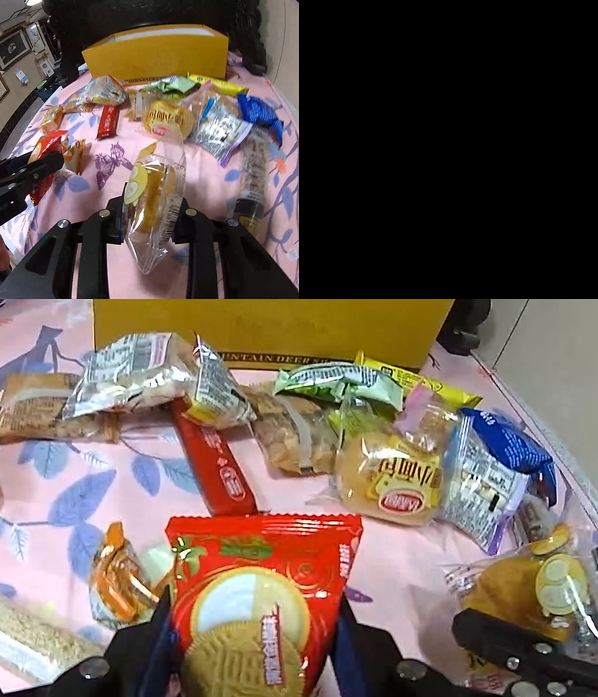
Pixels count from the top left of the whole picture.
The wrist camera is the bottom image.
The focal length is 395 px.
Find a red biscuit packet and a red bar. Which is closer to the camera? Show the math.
Red biscuit packet: pixel (258, 637), depth: about 9.6 cm
Red bar: pixel (216, 465), depth: about 23.7 cm
Compare the depths: 9.6 < 23.7
Closer to the camera: red biscuit packet
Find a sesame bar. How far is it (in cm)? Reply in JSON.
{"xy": [14, 632], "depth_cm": 13.9}
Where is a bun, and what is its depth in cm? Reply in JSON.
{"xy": [387, 477], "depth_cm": 22.5}
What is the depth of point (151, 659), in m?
0.08
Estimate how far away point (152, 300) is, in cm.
26.8
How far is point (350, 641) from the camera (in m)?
0.09
